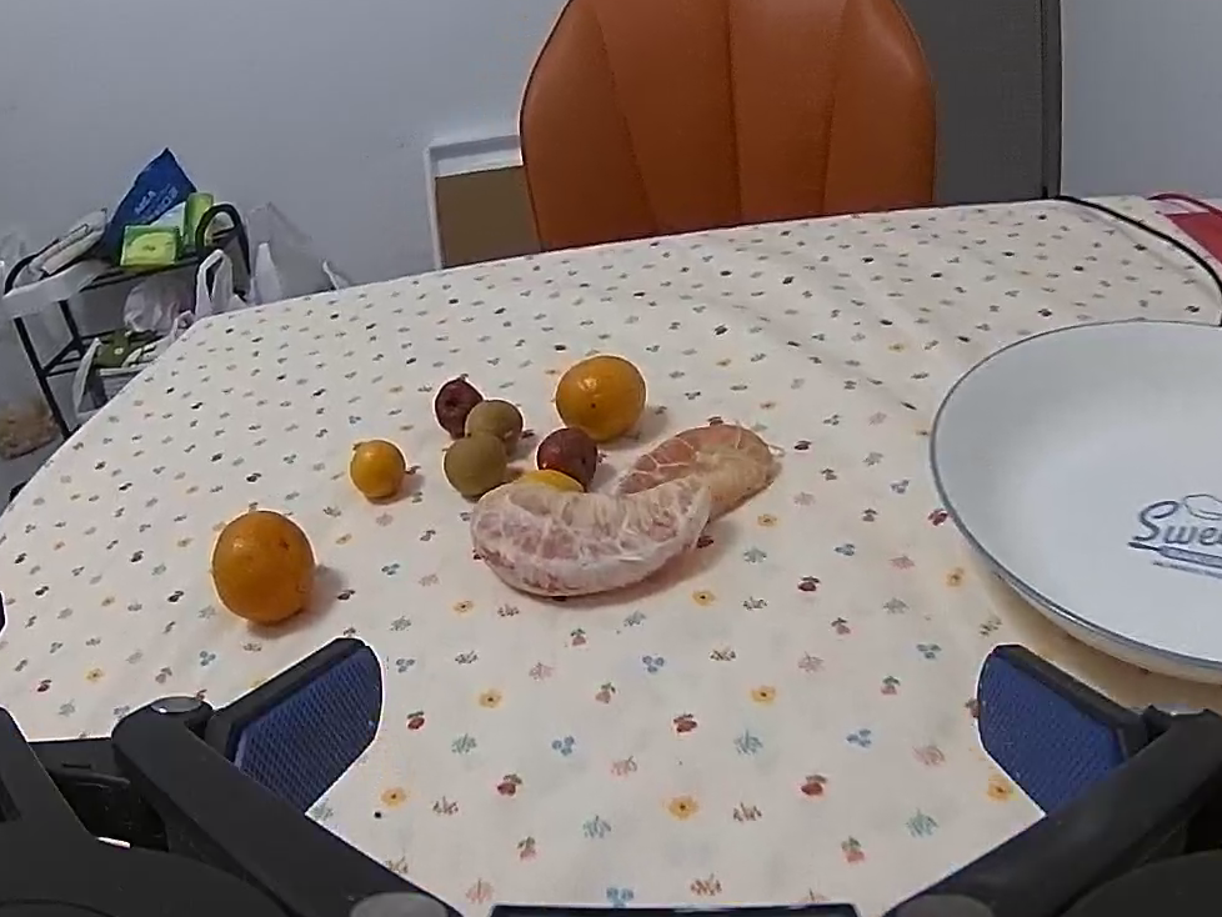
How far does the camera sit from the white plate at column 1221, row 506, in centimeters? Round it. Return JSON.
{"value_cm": 31}

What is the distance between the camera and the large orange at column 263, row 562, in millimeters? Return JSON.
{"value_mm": 328}

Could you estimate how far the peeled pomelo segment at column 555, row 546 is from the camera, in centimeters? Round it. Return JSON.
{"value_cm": 33}

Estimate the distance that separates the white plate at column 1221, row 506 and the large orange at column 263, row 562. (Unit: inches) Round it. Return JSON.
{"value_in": 14}

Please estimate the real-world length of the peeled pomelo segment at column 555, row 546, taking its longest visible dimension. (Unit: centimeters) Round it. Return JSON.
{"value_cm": 8}

